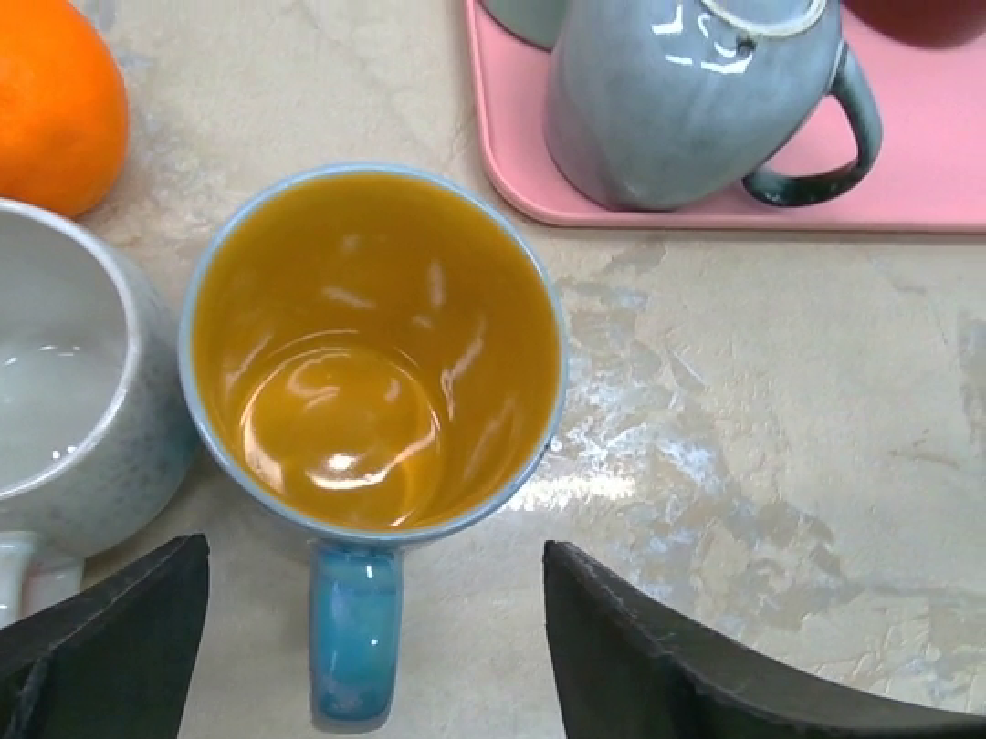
Q1. Locate the pale speckled mug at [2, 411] first; is the pink tray at [926, 181] on its left or right side in the image?
A1. Right.

Q2. Is advancing the gripper 7 cm too little to take its fingertips up to the pale speckled mug?
A2. Yes.

Q3. Which way in the image, up or down, should the robot move the pale speckled mug to put it at the pink tray at [926, 181]?
A3. Up.

